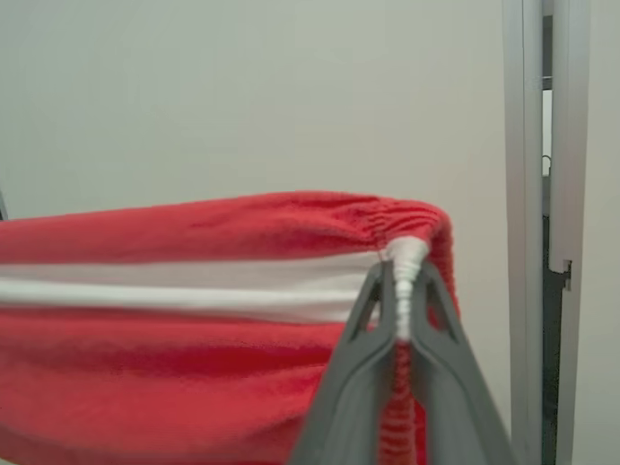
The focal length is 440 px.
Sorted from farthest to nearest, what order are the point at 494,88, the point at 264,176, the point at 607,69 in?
the point at 264,176, the point at 494,88, the point at 607,69

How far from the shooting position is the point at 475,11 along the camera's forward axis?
41.5 centimetres

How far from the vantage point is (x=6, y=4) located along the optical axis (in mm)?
792

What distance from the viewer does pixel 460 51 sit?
43.4cm

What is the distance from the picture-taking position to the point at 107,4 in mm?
675

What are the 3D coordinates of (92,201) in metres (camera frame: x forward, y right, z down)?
(0.797, -0.342, -0.049)

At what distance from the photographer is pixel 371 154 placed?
515 millimetres

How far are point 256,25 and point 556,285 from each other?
0.463m

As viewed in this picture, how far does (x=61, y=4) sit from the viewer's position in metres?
0.723

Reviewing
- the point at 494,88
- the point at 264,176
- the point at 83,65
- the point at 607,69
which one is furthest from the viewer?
the point at 83,65

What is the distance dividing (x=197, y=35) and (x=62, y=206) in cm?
41.4

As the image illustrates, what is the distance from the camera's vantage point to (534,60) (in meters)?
0.395

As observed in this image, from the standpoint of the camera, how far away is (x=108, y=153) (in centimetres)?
75.1

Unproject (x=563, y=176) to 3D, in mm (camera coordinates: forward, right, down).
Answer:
(411, 257, -60)

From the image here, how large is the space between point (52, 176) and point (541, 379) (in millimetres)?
830

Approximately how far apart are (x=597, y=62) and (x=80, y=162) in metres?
0.753

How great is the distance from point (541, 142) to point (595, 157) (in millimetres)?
55

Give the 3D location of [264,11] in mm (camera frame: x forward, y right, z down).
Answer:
(543, -51, -258)

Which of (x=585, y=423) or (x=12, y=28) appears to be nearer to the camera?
(x=585, y=423)

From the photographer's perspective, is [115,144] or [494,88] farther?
[115,144]

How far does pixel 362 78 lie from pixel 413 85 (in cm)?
6.0

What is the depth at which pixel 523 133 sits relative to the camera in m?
0.418

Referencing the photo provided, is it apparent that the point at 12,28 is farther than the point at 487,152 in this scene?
Yes
